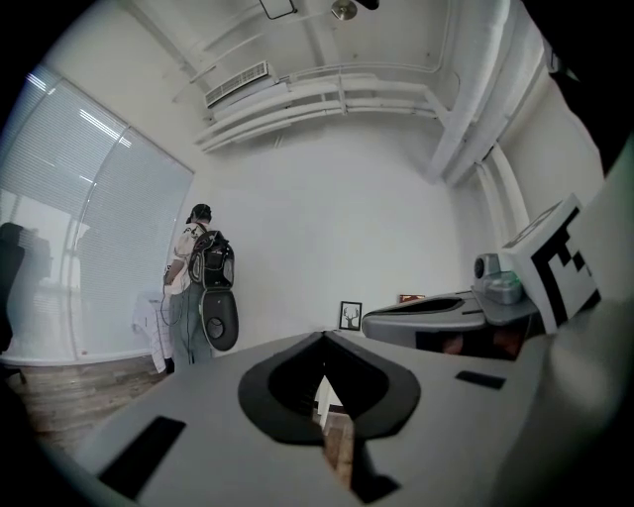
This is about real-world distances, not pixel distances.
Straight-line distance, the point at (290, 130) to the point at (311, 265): 180.6 cm.
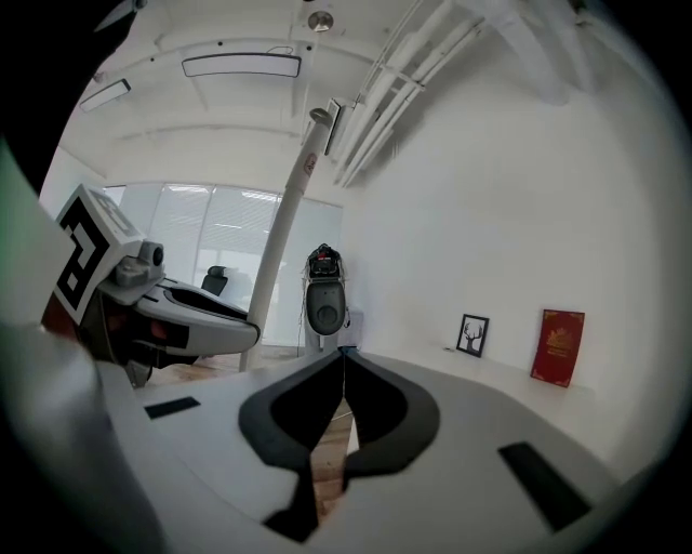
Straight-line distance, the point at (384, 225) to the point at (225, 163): 275.5 cm.
